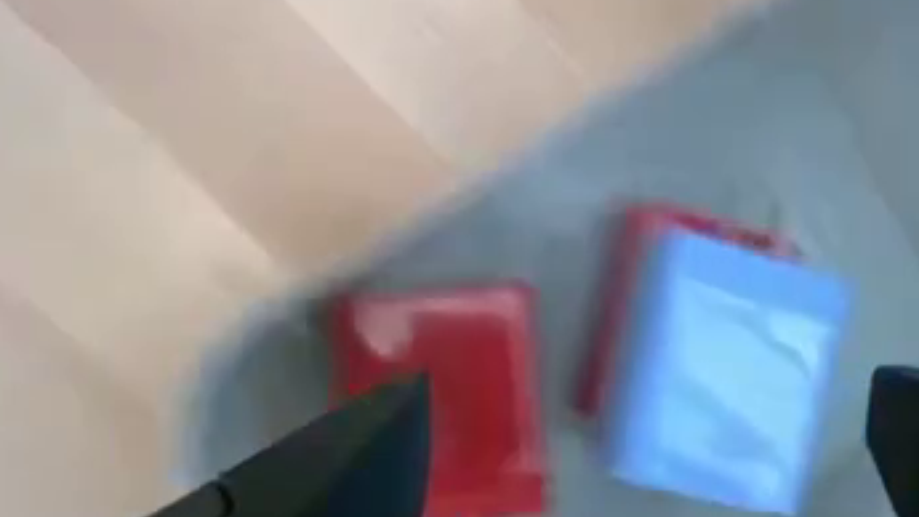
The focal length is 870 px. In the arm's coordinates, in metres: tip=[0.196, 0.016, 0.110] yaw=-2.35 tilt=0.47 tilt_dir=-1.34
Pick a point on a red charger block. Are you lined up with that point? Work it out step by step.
Red charger block: pixel (456, 334)
Where the gripper would land: (521, 353)
Gap right in the picture ≈ -0.015 m
Gap up in the picture ≈ 0.005 m
Picture right, in the arm's axes = (cos(yaw), sin(yaw)) = (cos(-2.35), sin(-2.35)) = (-0.703, -0.711)
Picture up, in the arm's axes = (-sin(yaw), cos(yaw)) = (0.711, -0.703)
Move = gap right × picture right + gap up × picture up = -0.015 × (-0.703, -0.711) + 0.005 × (0.711, -0.703) = (0.014, 0.007) m
Target = tip + move = (0.196, 0.016) + (0.014, 0.007) = (0.210, 0.023) m
Distance to move = √(0.014² + 0.007²) = 0.016 m
Lined up (within 0.02 m)? 0.016 < 0.02, so yes
